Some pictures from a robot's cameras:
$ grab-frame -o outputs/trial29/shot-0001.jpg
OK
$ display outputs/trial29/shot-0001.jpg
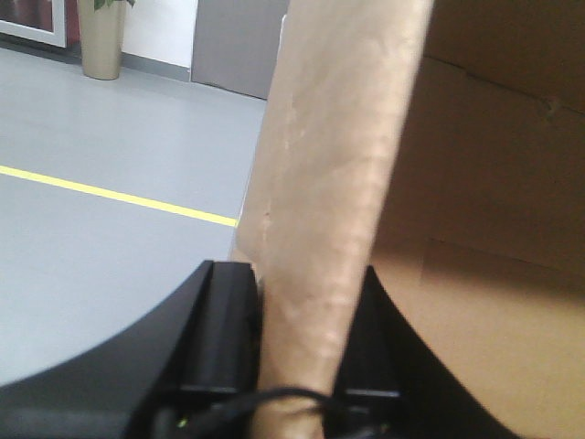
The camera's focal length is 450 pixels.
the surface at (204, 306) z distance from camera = 3.8 inches
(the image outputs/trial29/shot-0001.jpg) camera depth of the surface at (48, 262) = 55.1 inches
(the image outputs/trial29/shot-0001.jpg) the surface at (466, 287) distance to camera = 13.4 inches
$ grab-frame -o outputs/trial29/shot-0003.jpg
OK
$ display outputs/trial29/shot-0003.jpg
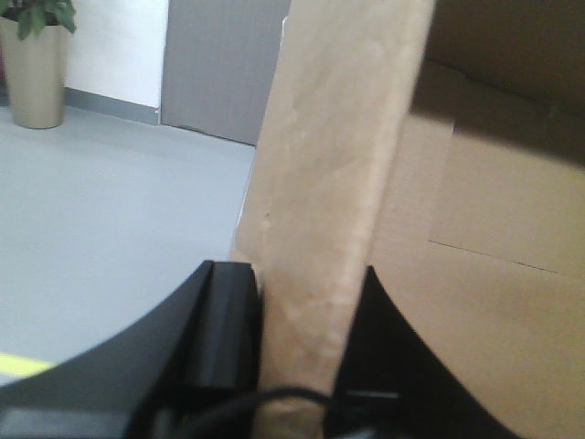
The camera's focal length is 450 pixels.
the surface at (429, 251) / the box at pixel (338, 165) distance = 11.2 inches
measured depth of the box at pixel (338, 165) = 3.9 inches
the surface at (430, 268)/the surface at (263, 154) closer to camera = the surface at (263, 154)
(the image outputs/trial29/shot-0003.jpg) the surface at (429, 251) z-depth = 14.1 inches
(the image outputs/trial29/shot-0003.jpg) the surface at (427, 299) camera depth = 13.7 inches
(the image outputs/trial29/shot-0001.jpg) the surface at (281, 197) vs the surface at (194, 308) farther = the surface at (281, 197)
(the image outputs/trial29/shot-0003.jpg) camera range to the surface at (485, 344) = 13.8 inches
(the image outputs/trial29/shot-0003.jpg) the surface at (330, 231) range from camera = 3.6 inches
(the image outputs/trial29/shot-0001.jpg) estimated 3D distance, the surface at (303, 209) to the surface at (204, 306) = 1.2 inches
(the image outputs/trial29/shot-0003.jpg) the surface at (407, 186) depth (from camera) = 13.8 inches
